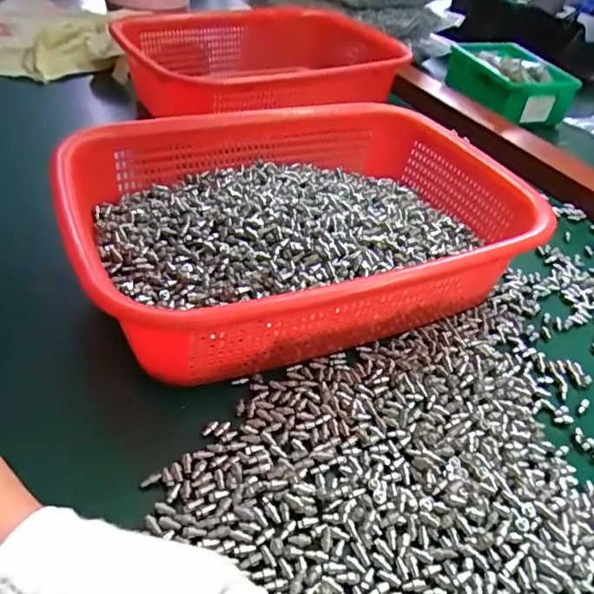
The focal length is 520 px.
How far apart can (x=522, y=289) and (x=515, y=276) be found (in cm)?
1.5

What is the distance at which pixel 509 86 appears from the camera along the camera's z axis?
575 mm

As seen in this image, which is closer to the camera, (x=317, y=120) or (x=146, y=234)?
(x=146, y=234)

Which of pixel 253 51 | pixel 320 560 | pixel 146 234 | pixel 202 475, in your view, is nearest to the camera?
pixel 320 560

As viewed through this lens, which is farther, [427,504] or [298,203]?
[298,203]

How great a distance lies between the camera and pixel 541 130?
0.63m

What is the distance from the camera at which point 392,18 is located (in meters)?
0.71

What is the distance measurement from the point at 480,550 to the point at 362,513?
5.4cm

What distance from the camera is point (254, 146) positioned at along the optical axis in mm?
414

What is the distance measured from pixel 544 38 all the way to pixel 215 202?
28.66 inches

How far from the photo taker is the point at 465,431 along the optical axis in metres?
0.28

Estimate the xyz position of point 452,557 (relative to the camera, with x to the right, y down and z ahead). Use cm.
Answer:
(6.8, 11.4, 22.9)

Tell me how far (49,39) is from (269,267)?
475 mm

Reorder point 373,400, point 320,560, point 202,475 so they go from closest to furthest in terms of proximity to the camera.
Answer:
point 320,560
point 202,475
point 373,400

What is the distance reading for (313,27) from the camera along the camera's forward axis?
0.69 m

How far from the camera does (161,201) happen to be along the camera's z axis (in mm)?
358

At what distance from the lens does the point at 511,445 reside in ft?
0.90

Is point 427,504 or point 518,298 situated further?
point 518,298

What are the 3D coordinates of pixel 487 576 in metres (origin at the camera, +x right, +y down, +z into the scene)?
(0.082, 0.120, 0.225)

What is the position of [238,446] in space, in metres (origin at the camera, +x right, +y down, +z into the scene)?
(-0.029, 0.074, 0.260)

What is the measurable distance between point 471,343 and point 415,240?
0.276 feet

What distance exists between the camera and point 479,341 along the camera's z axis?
332 mm

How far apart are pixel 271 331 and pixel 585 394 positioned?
7.64 inches
